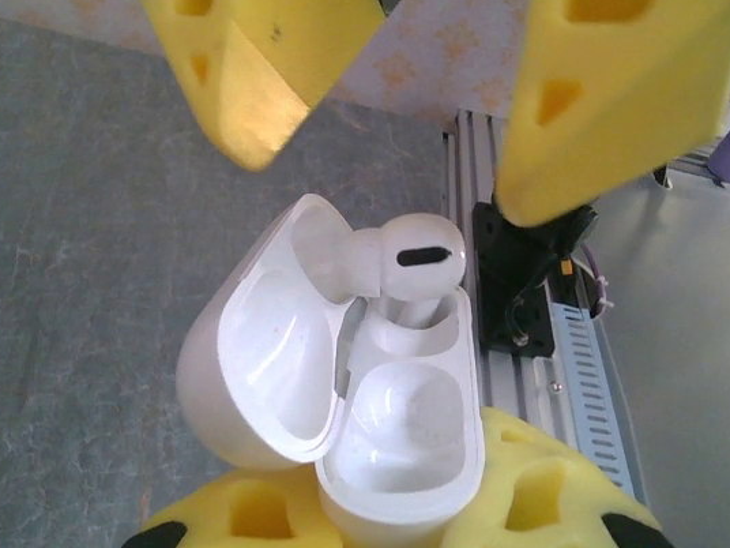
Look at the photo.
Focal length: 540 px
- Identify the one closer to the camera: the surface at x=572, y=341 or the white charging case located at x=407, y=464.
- The white charging case located at x=407, y=464.
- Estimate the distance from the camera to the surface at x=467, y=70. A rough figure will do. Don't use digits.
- Seventy-two centimetres.
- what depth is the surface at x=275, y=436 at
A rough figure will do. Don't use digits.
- Six centimetres.
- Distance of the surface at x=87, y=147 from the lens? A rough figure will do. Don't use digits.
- Fifty-five centimetres.
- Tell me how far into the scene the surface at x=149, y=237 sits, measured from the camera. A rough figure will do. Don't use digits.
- Forty-nine centimetres.
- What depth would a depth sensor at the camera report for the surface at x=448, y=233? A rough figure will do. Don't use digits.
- Nine centimetres.
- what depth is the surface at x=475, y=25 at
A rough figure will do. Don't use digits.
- Sixty-seven centimetres.
